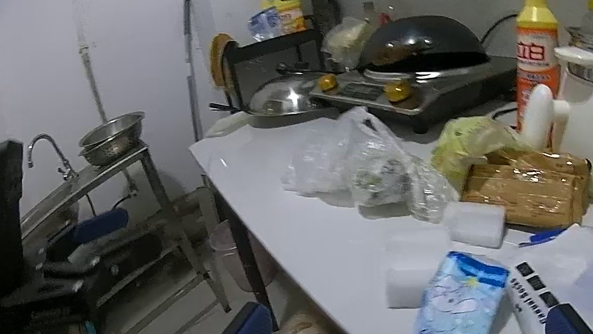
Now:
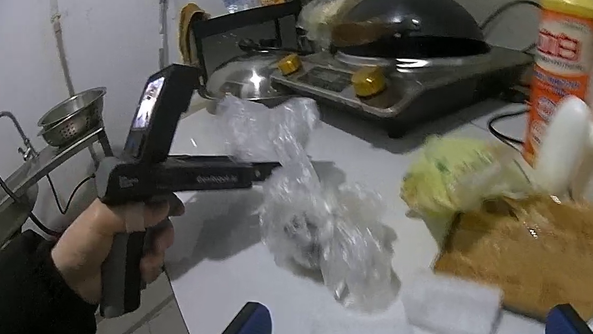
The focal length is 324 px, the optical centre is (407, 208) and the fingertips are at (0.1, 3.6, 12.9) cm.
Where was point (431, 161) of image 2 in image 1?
[450, 133]
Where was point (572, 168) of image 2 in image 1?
[545, 131]
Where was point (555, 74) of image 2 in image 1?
[530, 71]
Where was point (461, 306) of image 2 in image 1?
[479, 221]
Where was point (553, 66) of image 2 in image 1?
[528, 66]
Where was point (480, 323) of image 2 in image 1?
[491, 228]
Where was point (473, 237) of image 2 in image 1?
[483, 180]
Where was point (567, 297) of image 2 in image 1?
[550, 211]
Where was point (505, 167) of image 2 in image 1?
[499, 132]
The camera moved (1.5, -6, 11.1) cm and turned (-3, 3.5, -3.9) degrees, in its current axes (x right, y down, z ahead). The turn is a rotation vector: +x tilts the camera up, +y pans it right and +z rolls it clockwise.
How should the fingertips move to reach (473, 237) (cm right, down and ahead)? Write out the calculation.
In image 1: (483, 180)
Lens distortion: small
Without the rotation = (483, 180) rotated by (3, -3.5, 3.9) degrees = (465, 168)
Shift in y = 168 - 237 = -69 px
Pixels from centre = 168 - 208 = -40 px
Depth = (focal length * move down - pixels from centre * move ahead) / shift = (324 * (-6) - (-40) * 11.1) / (-69) = (-1944 - (-444)) / (-69) = -1500 / (-69) = 21.7 cm
Right of the camera = (x - centre x) * depth / focal length = (473 - 407) * 21.7 / 324 = 4.4 cm
Down from the camera = (y - centre y) * depth / focal length = (237 - 208) * 21.7 / 324 = 1.9 cm
From the fingertips = (right, down, depth) - fingertips = (4.4, 1.9, 21.7) - (0.1, 3.6, 12.9) = (4.3, -1.7, 8.8) cm
Between the fingers? no
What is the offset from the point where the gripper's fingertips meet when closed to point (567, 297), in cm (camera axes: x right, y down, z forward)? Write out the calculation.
In image 1: (550, 211)
Lens distortion: too large to triangulate
Depth by eye ~ 17.8 cm
Right of the camera ~ 9.9 cm
Down from the camera ~ 5.5 cm
From the fingertips = (right, down, depth) - fingertips = (9.9, 5.5, 17.8) - (0.1, 3.6, 12.9) = (9.8, 1.9, 4.9) cm
Between the fingers? no
